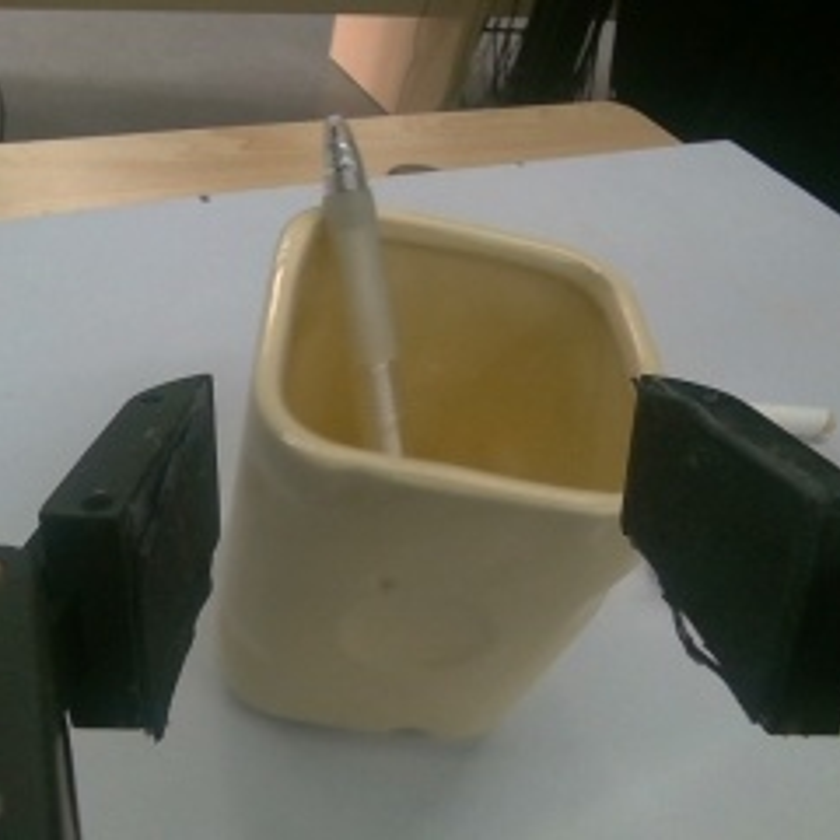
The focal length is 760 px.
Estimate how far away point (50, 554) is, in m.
0.069
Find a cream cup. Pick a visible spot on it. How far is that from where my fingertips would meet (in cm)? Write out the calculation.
Where the fingertips would meet: pixel (414, 433), depth ≈ 11.2 cm
Cream cup: pixel (428, 526), depth ≈ 13.1 cm
Forward = object depth - fingertip depth = 13.1 - 11.2 = 1.9 cm
Right of the fingertips ≈ 0.4 cm
Down from the fingertips ≈ 1.6 cm
Total distance = sqrt(forward^2 + right^2 + down^2) = sqrt(1.9^2 + 0.4^2 + 1.6^2) = 2.5 cm
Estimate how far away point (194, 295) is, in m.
0.317
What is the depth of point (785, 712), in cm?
7.5
